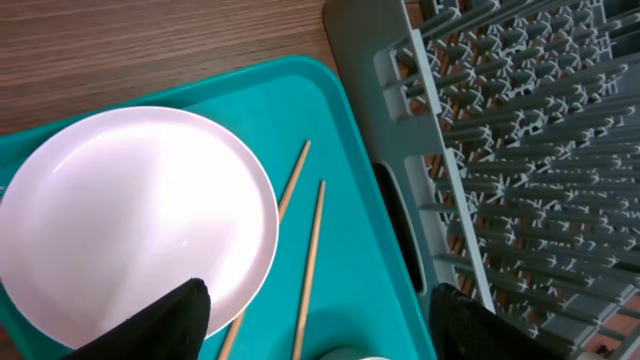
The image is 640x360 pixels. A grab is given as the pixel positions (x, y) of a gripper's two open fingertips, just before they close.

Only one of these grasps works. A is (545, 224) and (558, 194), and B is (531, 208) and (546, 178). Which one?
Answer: B

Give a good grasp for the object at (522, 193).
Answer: [[536, 178], [536, 206]]

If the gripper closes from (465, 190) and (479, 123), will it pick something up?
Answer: No

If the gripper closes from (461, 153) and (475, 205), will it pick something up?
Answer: No

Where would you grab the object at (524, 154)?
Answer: [[503, 141], [514, 189]]

